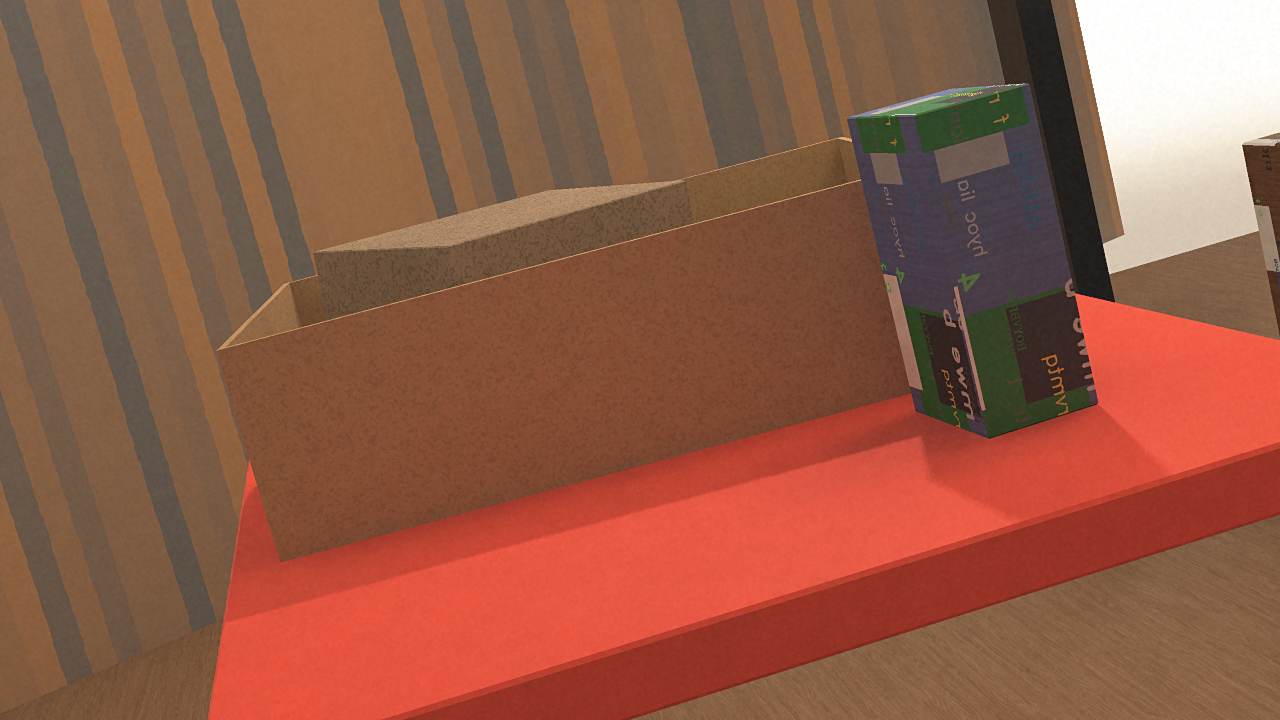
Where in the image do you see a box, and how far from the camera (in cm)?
(974, 258), 85.6 cm

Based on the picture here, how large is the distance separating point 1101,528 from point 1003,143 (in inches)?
8.02

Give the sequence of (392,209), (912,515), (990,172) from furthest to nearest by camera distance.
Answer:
(392,209)
(990,172)
(912,515)

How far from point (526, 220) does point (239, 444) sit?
353.8 centimetres

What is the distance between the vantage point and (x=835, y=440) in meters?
0.942

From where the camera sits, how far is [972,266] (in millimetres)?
857

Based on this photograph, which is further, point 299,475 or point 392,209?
point 392,209

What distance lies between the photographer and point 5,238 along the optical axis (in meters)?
4.152

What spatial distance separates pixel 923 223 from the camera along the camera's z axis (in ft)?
2.852

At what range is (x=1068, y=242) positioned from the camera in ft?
10.498

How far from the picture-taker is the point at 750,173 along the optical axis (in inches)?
50.10

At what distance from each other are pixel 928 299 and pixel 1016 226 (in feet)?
0.193

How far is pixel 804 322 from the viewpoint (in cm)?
99.1

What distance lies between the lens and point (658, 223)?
1131 mm

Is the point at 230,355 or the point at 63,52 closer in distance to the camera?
the point at 230,355

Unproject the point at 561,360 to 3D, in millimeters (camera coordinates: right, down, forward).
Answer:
(-42, 0, 985)

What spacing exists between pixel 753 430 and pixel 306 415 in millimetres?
241

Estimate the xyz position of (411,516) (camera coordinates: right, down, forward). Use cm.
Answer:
(-12.4, 8.5, 99.2)
